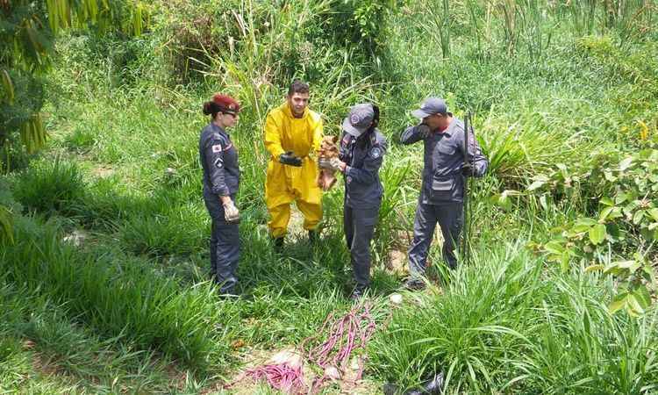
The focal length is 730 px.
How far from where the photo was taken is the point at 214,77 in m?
8.33

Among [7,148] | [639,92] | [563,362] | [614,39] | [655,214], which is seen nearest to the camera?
[655,214]

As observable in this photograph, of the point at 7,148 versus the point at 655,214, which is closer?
the point at 655,214

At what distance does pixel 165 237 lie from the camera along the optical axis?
19.5 ft

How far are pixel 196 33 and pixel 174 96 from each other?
2.59 feet

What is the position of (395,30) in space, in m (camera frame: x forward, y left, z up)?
(9.75, -0.89, 2.24)

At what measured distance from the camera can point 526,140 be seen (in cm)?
654

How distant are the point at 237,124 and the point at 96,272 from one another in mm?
2733

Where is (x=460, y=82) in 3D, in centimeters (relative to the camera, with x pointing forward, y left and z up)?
(820, -148, 130)

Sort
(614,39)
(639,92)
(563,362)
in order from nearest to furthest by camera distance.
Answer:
(563,362), (639,92), (614,39)

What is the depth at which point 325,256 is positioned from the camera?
18.9 ft

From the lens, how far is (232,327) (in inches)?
193

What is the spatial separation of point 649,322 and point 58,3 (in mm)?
3603

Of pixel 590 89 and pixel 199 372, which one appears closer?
pixel 199 372

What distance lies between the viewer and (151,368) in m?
4.41

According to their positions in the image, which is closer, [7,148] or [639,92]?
[7,148]

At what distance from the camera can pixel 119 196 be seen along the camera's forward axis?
6.65m

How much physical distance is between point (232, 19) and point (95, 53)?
250 centimetres

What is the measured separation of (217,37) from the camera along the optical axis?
8.64m

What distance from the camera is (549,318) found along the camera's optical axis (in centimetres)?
416

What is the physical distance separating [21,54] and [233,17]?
168 inches

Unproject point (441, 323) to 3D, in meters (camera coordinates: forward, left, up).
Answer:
(4.36, -0.67, -0.75)

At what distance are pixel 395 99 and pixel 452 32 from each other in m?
2.97
